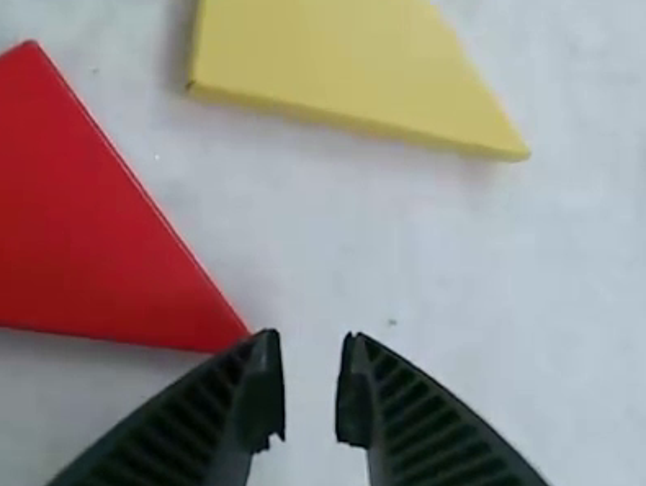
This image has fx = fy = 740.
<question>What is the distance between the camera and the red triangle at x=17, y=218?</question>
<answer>About 126 mm.</answer>
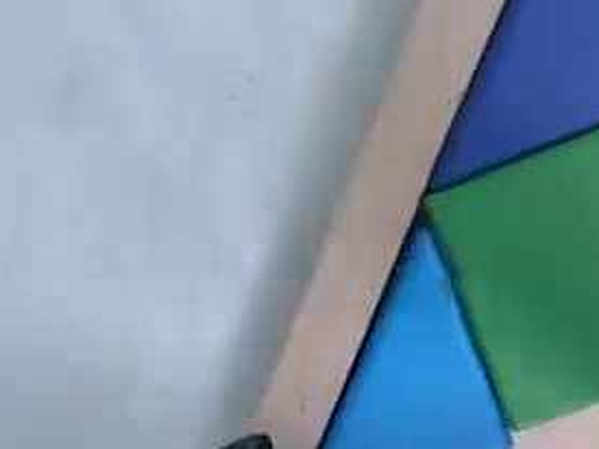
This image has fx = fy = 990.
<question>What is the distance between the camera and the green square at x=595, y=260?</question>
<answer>About 146 mm.</answer>
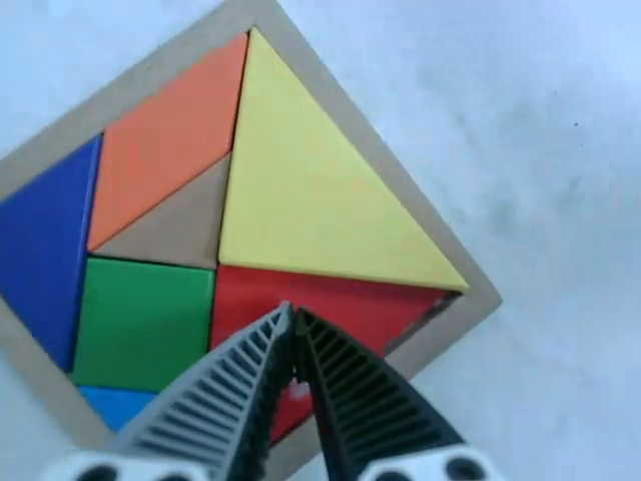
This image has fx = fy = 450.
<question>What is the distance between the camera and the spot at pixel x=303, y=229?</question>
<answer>About 129 mm.</answer>
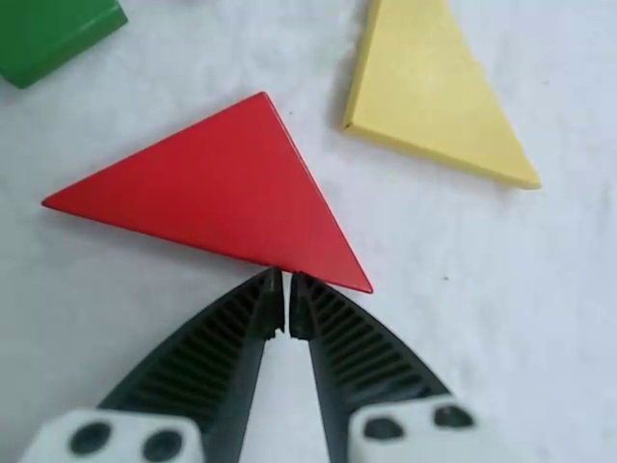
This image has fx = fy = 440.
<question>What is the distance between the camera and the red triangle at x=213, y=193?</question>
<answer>About 125 mm.</answer>
